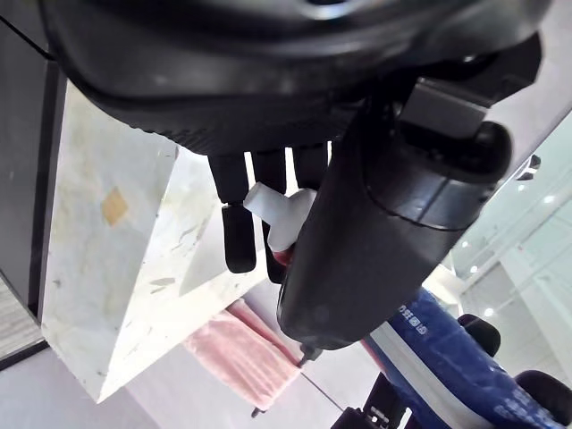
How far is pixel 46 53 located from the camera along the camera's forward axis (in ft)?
0.807

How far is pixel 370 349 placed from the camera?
0.096m

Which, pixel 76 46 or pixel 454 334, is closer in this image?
pixel 76 46

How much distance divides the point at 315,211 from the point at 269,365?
0.872 meters

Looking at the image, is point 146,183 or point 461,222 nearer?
point 461,222

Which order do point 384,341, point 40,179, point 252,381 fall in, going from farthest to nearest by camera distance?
point 252,381 → point 40,179 → point 384,341

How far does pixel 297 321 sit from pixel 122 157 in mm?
221

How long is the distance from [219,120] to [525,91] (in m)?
0.665

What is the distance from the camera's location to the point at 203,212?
30.4 cm

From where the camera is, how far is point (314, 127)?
0.074 metres

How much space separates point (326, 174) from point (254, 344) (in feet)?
2.853

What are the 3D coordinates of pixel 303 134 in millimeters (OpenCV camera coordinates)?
(1, -27, 82)

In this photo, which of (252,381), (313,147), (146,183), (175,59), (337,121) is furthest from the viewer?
(252,381)

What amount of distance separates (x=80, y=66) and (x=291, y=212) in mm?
79

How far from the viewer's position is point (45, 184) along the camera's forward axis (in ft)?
0.976

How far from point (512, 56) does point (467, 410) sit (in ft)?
0.301

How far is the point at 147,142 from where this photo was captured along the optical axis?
0.213m

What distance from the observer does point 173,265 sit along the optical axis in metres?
0.329

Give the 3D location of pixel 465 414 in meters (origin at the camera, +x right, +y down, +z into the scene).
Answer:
(0.050, 0.057, 0.081)

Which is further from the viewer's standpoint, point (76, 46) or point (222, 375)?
point (222, 375)

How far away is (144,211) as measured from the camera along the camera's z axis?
247 millimetres

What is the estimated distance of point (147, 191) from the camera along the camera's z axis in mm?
237

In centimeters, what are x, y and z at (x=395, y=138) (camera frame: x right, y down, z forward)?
(1.7, -1.5, 4.7)
